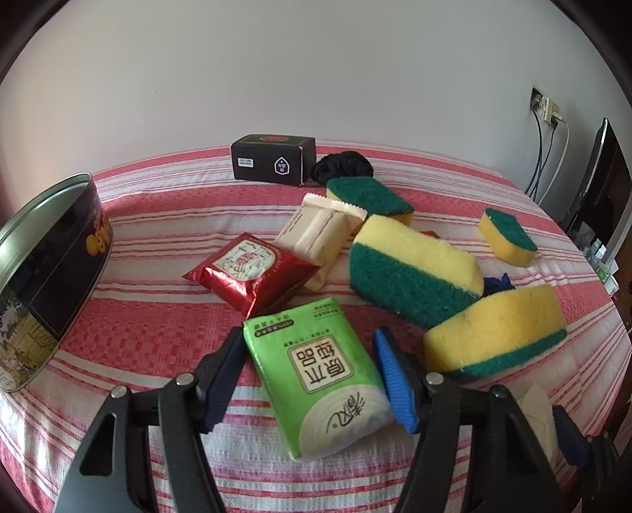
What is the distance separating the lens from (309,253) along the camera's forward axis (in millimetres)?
152

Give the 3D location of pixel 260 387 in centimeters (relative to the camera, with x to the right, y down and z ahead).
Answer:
(-2.3, 5.7, 10.7)

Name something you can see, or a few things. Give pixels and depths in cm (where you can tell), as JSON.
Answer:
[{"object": "open tin", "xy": [47, 268]}, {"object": "black scrunchie", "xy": [342, 168], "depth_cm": 23.3}, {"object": "black box", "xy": [273, 164], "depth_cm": 24.4}, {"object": "green tissue pack", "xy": [320, 379], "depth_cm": 8.7}, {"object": "red snack packet", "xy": [253, 272], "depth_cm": 12.5}, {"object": "cream wrapper", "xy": [320, 233], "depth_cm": 15.9}]

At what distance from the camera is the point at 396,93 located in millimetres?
348

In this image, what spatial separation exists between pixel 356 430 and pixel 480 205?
338 mm

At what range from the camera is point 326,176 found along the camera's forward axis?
9.35 inches

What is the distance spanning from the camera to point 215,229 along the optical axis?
19.5 cm

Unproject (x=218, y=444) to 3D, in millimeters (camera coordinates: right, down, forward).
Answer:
(-41, 80, 84)

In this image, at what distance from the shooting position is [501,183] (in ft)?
1.243

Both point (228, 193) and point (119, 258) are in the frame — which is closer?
point (119, 258)

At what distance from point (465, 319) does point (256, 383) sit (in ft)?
0.327

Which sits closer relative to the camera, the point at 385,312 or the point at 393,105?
the point at 385,312

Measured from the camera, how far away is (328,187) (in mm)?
203

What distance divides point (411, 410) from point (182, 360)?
4.48 inches

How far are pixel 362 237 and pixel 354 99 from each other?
39.1cm

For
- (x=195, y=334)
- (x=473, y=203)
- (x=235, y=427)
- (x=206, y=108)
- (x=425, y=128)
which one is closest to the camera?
(x=235, y=427)

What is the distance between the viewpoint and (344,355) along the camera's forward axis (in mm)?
95

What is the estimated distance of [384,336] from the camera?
0.336ft
